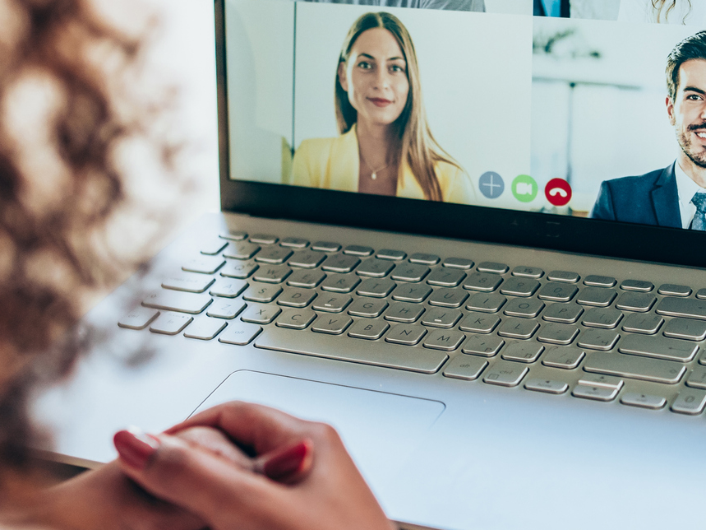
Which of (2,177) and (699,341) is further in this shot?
(699,341)

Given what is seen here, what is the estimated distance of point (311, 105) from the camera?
90cm

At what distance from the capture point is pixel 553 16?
816 mm

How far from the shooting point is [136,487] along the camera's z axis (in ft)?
1.99

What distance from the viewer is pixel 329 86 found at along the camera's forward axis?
89 centimetres

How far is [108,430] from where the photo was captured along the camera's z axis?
2.24 feet

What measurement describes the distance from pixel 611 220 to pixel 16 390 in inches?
20.0

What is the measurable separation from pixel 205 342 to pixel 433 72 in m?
0.24

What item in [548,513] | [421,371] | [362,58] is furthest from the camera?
[362,58]

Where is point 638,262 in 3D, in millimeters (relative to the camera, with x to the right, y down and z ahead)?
(183, -1, 834)

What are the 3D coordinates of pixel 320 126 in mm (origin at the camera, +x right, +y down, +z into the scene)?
(-23, -96, 901)

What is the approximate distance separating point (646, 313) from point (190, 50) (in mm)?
671

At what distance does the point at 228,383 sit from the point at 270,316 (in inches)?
3.1

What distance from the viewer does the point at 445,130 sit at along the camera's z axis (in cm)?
87

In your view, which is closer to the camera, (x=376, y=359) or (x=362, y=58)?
(x=376, y=359)

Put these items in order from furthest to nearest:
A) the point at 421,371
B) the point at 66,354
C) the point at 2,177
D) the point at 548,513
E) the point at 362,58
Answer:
the point at 362,58 → the point at 421,371 → the point at 548,513 → the point at 66,354 → the point at 2,177

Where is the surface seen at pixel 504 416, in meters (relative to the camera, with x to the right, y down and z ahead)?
(0.08, 0.08, 0.67)

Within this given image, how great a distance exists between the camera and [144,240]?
86cm

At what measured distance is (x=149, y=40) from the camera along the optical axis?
1.48ft

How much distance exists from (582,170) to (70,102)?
486 millimetres

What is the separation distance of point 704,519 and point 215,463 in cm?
22

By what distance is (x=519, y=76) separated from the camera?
835mm

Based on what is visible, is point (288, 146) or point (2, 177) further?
point (288, 146)
